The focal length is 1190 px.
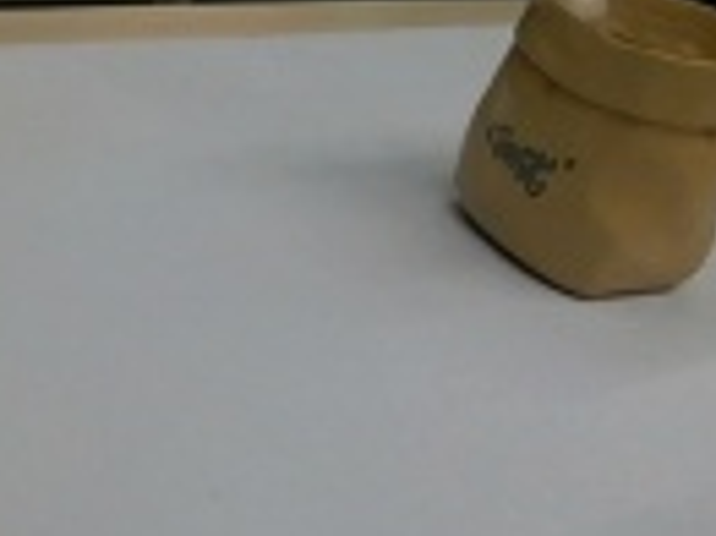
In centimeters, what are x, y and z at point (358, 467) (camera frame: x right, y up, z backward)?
(0.0, -4.6, -27.1)

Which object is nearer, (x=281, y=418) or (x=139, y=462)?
(x=139, y=462)

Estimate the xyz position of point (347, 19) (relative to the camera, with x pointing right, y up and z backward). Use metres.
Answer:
(-0.008, 0.132, -0.656)

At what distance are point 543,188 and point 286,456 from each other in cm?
13.9

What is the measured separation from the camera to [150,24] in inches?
22.97

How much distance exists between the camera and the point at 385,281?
356mm

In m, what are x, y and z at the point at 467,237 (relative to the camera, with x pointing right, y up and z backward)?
(0.035, 0.009, -0.399)

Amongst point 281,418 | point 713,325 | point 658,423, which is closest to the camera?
point 281,418

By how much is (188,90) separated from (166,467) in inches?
9.19

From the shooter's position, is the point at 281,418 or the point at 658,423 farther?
the point at 658,423

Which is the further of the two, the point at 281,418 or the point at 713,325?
the point at 713,325

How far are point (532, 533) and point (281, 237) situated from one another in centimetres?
13.4

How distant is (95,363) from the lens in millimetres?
281

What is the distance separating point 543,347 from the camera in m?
0.343

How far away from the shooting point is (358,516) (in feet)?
0.840

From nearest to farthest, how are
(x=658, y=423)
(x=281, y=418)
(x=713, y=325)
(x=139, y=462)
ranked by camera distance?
(x=139, y=462), (x=281, y=418), (x=658, y=423), (x=713, y=325)

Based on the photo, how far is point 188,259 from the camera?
33.8cm

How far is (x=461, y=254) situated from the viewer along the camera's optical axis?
0.387 m

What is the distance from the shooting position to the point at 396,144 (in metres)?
0.457

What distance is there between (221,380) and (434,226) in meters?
0.131

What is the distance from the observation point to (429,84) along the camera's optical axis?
0.527 meters

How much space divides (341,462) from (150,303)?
7.5 centimetres

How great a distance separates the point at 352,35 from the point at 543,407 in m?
0.293
